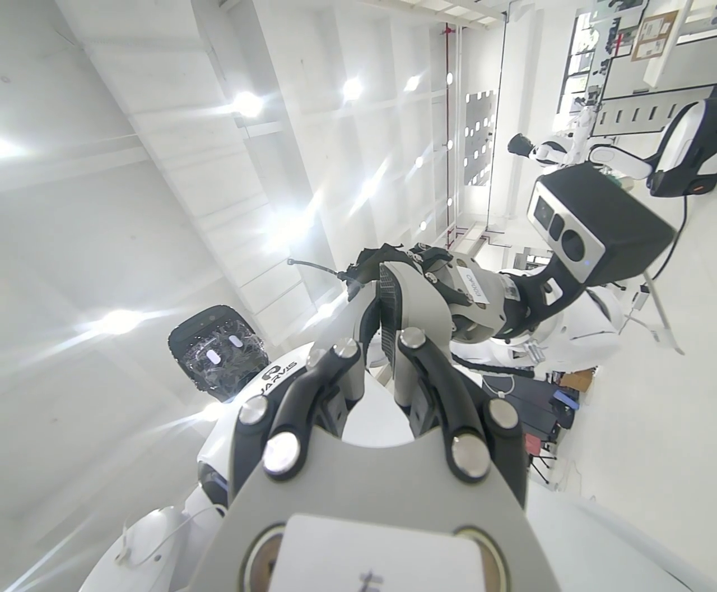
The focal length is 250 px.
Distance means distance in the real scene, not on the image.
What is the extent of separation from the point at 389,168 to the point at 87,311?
6.10m

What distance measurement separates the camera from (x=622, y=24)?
4707 millimetres

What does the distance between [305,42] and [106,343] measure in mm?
5681

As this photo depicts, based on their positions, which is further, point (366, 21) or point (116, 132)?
point (366, 21)

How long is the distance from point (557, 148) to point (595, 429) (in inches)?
122.11

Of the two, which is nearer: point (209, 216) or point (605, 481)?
point (605, 481)

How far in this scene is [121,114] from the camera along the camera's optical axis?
347.9 cm

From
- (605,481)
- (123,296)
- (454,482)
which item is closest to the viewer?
(454,482)

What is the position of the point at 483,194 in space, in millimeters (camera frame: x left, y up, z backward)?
(-3333, 2668, -8030)

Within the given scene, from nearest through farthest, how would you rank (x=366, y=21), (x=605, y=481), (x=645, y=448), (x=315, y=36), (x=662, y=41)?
(x=662, y=41) → (x=645, y=448) → (x=605, y=481) → (x=315, y=36) → (x=366, y=21)

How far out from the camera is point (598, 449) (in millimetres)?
2635

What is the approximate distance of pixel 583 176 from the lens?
143mm

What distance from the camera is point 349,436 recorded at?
1.161 feet

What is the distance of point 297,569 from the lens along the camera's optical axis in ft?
0.14

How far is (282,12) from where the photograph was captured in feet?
13.01

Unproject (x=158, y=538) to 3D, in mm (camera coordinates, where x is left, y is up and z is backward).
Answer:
(273, -321, -304)

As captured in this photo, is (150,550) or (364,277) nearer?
(364,277)

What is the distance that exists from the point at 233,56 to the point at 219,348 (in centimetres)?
534.4

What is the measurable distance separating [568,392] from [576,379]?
32.2 cm

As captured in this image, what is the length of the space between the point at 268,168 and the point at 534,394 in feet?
19.78

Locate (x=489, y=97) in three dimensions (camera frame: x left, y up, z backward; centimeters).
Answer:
(-297.6, 484.7, -675.3)

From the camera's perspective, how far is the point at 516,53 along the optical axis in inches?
236.51

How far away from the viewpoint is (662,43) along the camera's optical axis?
157.1 cm
